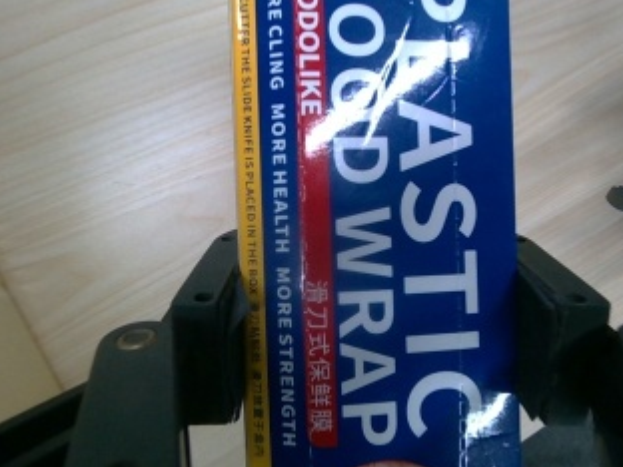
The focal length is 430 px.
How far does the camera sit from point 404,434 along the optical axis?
0.08 metres

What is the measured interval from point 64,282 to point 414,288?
23.1 centimetres

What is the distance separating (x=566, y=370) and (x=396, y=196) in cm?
4.1

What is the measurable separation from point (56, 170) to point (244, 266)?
212 millimetres

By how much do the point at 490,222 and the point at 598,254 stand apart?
304 millimetres

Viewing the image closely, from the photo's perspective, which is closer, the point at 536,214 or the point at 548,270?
the point at 548,270

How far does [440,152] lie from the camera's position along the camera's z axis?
0.08 meters

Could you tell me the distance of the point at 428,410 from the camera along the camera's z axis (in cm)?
8.0

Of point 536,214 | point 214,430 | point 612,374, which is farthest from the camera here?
point 536,214

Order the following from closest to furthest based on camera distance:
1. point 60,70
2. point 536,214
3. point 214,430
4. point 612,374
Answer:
1. point 612,374
2. point 60,70
3. point 214,430
4. point 536,214

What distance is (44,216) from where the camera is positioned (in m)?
0.24

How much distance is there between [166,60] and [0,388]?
194mm

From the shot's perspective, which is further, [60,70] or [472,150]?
[60,70]

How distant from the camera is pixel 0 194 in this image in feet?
0.79

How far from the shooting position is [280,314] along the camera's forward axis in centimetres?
8.0

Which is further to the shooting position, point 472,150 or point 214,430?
point 214,430

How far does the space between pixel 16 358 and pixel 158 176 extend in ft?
0.40

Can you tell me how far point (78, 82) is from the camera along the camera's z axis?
9.68 inches

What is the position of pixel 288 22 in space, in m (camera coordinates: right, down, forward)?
(-0.004, -0.039, 0.079)

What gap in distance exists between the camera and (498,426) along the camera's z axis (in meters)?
0.08

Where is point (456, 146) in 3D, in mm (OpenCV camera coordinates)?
(27, -16, 81)

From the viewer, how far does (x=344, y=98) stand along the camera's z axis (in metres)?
0.08

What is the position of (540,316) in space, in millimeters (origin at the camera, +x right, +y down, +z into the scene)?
(40, 14, 74)
